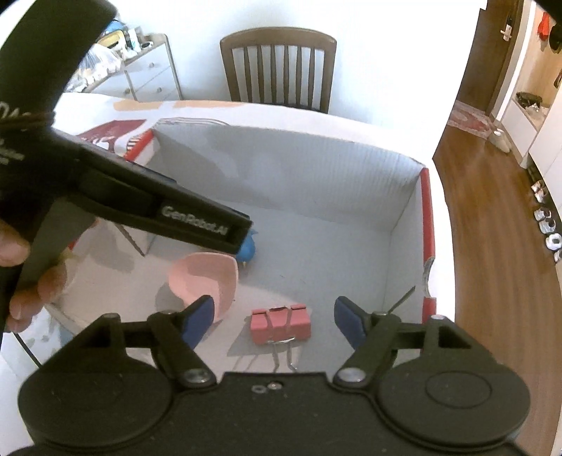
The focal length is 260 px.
The distance between the camera and the surface at 443,70 comes out to 70 cm.
The pink binder clip seen at 281,324 and the pink bowl seen at 207,281 differ in depth, and the closer of them is the pink binder clip.
Measured from the camera, the surface at 235,356 is 22 cm away.
Measured in 3D, the distance from the surface at 319,163 to the pink binder clip seen at 281,324 is 15 cm.
The depth of the surface at 283,222 is 29 cm.
